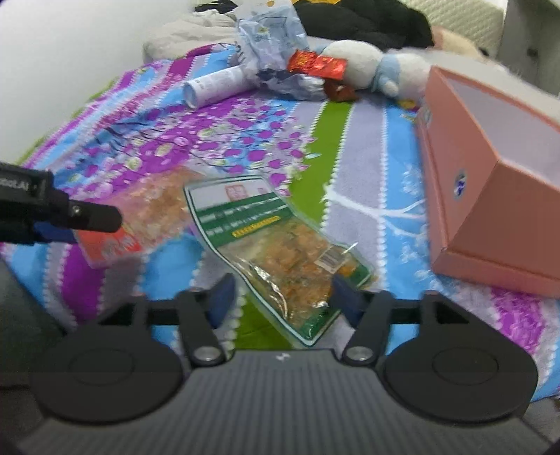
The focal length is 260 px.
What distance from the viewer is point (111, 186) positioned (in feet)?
0.89

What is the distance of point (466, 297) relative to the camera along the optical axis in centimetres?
17.9

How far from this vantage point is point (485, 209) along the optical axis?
0.14 m

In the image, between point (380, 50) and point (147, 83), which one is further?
point (380, 50)

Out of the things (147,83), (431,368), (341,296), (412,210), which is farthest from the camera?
(147,83)

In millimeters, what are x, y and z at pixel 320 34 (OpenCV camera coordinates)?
(113, -573, 662)

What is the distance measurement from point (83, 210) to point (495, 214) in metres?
0.27

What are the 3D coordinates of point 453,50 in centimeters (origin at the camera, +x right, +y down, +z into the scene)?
(76.9, -75.4, 80.8)

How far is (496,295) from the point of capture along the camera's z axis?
174mm

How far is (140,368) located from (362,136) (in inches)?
14.80

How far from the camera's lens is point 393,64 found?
1.298ft

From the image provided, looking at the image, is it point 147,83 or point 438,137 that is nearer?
point 438,137

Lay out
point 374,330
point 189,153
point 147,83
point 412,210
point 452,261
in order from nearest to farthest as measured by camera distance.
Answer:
point 374,330 < point 452,261 < point 412,210 < point 189,153 < point 147,83

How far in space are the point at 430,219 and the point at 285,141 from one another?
0.21 metres

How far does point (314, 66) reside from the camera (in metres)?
0.41

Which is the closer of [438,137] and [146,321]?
[146,321]

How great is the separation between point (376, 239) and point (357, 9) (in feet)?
2.99

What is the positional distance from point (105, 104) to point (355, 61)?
573mm

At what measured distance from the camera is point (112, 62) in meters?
0.94

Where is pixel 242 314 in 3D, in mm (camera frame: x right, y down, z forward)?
(-31, 72, 183)

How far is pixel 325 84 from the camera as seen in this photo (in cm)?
42.0

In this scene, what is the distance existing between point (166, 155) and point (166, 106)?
0.16 m

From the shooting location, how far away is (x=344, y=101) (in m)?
0.44
